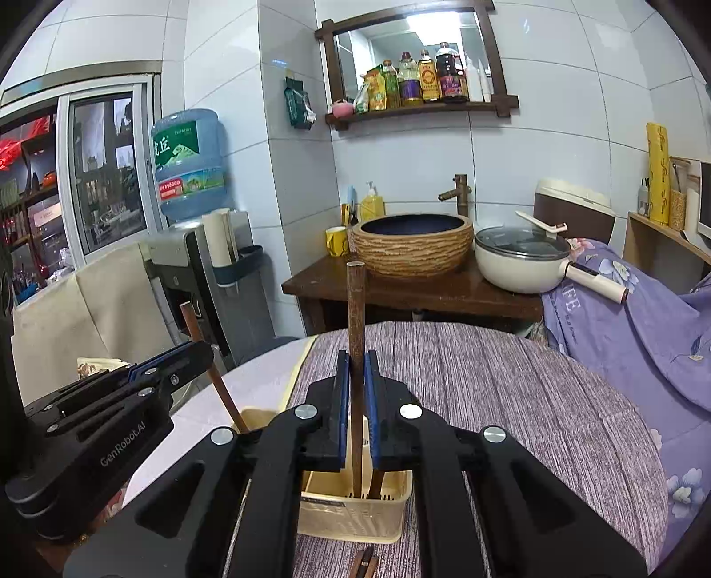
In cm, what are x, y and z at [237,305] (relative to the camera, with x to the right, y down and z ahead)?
(-42.2, 6.6, 92.5)

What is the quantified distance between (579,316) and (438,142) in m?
0.78

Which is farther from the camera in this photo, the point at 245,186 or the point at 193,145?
the point at 245,186

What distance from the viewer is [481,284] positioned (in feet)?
2.29

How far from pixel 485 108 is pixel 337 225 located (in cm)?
78.8

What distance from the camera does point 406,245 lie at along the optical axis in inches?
27.30

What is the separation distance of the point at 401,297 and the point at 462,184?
48.4 cm

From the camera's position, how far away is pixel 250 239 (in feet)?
3.14

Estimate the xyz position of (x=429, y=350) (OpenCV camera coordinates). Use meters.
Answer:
(0.138, 0.117, 0.482)

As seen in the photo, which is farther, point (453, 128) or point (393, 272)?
point (453, 128)

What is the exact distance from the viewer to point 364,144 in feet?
3.40

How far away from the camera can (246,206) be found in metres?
0.91

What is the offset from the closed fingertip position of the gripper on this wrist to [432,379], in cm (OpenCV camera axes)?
(12.6, 11.4, 28.8)

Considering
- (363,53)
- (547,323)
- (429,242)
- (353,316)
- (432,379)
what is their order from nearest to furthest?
(353,316), (432,379), (547,323), (429,242), (363,53)

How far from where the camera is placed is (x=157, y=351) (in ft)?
2.98

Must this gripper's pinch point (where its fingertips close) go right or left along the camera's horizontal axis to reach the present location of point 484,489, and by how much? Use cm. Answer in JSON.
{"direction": "right", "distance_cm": 3.3}

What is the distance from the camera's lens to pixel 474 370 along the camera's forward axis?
41.5cm

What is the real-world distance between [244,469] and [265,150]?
0.92m

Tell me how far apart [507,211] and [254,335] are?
1.10 meters

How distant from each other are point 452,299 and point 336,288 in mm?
341

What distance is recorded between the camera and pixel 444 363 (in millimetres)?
448

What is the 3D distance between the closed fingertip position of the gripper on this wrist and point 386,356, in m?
0.37

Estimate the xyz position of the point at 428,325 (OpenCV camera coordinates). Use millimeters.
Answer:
(156, 81, 562)

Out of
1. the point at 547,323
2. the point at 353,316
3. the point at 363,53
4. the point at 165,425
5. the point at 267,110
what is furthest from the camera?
the point at 363,53

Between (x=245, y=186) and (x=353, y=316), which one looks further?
(x=245, y=186)

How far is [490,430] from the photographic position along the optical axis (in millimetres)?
66

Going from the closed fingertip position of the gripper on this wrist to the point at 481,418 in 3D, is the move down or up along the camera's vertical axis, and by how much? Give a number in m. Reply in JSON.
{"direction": "down", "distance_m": 0.148}
